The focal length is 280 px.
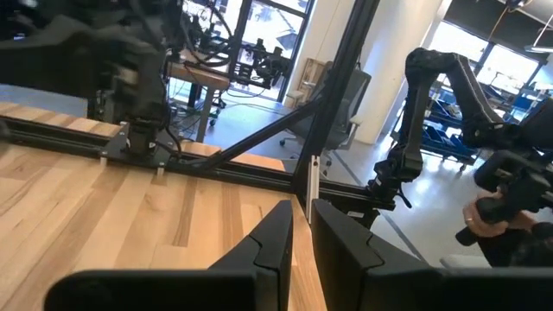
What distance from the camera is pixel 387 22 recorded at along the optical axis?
3781mm

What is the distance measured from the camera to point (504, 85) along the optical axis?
14.498 feet

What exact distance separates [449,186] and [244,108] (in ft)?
10.47

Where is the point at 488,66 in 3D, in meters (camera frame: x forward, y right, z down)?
(4.365, 3.318, -1.442)

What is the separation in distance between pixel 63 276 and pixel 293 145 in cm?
296.2

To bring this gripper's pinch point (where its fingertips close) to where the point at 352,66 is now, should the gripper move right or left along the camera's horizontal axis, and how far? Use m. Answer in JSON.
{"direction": "right", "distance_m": 0.140}

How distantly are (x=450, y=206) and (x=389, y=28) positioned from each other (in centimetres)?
247.4

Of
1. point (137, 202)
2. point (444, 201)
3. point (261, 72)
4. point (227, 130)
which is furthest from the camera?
point (444, 201)

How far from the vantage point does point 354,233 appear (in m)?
0.07

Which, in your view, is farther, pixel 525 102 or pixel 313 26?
pixel 525 102

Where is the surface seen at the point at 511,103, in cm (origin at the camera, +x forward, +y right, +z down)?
(448.6, 378.8, -89.3)

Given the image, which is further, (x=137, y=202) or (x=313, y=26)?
(x=313, y=26)

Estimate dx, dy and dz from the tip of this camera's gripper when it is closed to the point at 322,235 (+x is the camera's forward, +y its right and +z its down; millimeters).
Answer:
(-23, 4, 5)

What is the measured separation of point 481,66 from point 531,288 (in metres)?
5.56

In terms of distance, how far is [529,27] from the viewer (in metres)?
4.14

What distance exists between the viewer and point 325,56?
3.97m

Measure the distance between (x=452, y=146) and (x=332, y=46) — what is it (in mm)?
2662

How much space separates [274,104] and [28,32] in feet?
14.21

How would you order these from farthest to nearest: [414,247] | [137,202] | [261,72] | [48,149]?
[414,247], [261,72], [48,149], [137,202]

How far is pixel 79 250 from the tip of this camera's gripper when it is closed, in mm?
377

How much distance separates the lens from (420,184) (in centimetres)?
373.1

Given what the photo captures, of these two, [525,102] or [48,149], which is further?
[525,102]

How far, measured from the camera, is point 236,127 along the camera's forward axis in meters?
3.17

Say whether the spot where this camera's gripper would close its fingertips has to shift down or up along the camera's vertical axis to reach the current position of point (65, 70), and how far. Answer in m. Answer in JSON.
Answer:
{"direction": "up", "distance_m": 0.086}

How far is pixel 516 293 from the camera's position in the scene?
36mm

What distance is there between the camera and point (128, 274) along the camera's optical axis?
34 mm

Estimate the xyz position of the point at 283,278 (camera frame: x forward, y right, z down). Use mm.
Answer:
(60, 1, 26)
